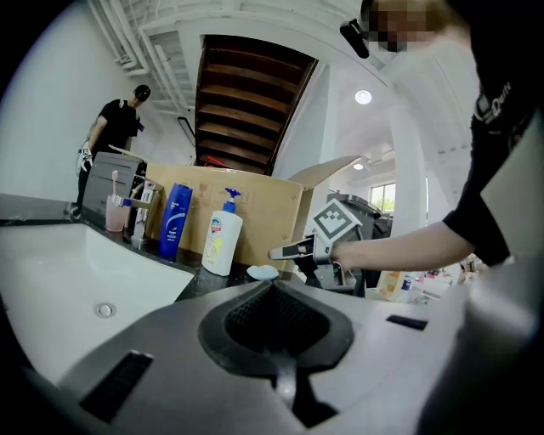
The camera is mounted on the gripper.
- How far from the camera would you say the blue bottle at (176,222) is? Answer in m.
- 0.283 m
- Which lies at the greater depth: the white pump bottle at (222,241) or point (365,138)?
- Point (365,138)
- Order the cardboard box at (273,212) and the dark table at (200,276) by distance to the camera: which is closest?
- The dark table
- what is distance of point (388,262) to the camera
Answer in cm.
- 18.6 cm
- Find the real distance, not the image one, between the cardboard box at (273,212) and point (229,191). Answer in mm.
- 138 mm
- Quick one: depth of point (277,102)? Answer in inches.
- 53.4 in
